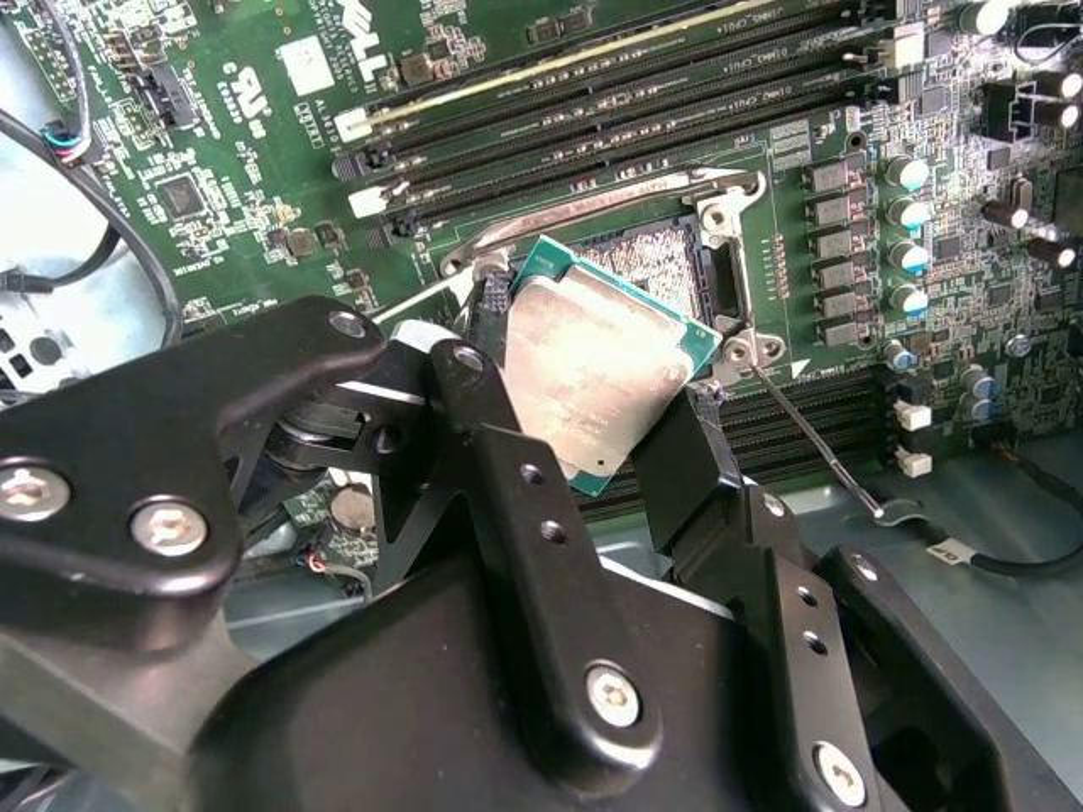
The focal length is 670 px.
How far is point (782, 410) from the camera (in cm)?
23.8
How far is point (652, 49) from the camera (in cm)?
18.1
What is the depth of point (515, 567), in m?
0.076
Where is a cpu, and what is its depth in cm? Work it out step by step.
Position in the image: (591, 364)
Edges: (506, 331), (658, 417)
Span in pixels = √((658 - 506)² + (417 - 331)²) = 175 px
Actual span ≈ 4.0 cm
Distance from the camera = focal length × actual span / span in pixels = 670 × 4.0 / 175 = 15.3 cm
